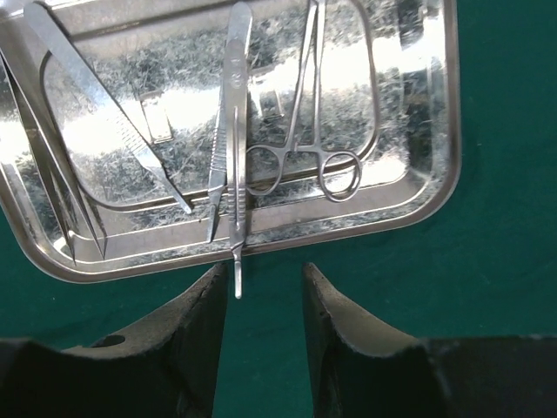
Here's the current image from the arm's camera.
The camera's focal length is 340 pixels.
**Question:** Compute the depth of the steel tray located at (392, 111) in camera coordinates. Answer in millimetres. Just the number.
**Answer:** 181

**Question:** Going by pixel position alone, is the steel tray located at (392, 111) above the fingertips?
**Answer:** yes

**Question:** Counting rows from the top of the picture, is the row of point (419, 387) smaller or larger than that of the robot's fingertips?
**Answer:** larger

